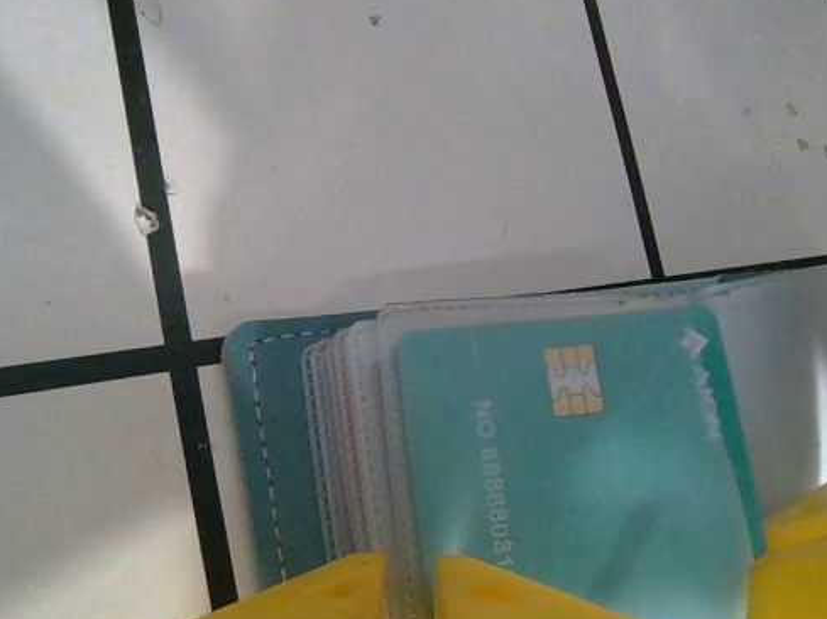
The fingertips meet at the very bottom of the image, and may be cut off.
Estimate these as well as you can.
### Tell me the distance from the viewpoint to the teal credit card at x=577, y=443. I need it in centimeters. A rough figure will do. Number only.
10

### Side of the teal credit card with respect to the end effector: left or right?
right

